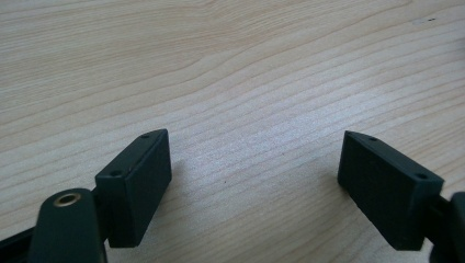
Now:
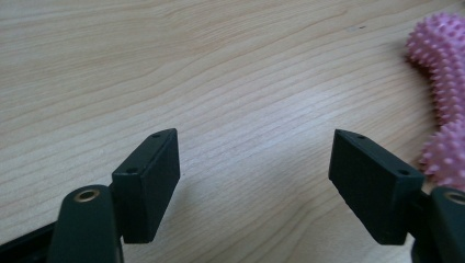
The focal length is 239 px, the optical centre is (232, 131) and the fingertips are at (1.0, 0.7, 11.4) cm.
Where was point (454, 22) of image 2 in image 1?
out of view
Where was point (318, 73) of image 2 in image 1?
[379, 73]
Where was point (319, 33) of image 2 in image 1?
[380, 26]
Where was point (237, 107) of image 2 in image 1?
[286, 108]
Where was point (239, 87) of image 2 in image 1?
[287, 84]
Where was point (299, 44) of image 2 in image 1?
[357, 38]
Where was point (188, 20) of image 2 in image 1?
[230, 9]
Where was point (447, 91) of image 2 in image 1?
out of view
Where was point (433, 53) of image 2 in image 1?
out of view
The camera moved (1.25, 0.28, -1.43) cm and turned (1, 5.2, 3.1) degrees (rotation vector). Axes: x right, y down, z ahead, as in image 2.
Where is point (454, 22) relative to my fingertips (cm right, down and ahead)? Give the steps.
In image 1: out of view, so can't triangulate
Depth by eye ≈ 14.3 cm
Right of the camera = (x − centre x) × depth ÷ focal length = (454 − 232) × 14.3 ÷ 239 = 13.3 cm
Down from the camera = (y − centre y) × depth ÷ focal length = (22 − 131) × 14.3 ÷ 239 = -6.5 cm
From the fingertips = (right, down, depth) − fingertips = (13.3, -6.5, 14.3) − (1.0, 0.7, 11.4) = (12.3, -7.2, 2.9) cm
Between the fingers? no
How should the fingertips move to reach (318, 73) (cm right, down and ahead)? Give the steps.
In image 1: (379, 73)
Lens distortion: small
With the camera's turn undone = (379, 73) rotated by (-1, -5.2, -3.1) degrees = (347, 73)
Shift in x = 347 − 318 = 29 px
Pixels from centre = 347 − 232 = 115 px
Depth = (focal length × move right − pixels from centre × move ahead) ÷ shift = (239 × 1.25 − 115 × (-1.43)) ÷ 29 = (298.75 − (-164.45)) ÷ 29 = 463.2 ÷ 29 = 16.0 cm
Right of the camera = (x − centre x) × depth ÷ focal length = (318 − 232) × 16.0 ÷ 239 = 5.8 cm
Down from the camera = (y − centre y) × depth ÷ focal length = (73 − 131) × 16.0 ÷ 239 = -3.9 cm
From the fingertips = (right, down, depth) − fingertips = (5.8, -3.9, 16.0) − (1.0, 0.7, 11.4) = (4.8, -4.6, 4.6) cm
Between the fingers? no
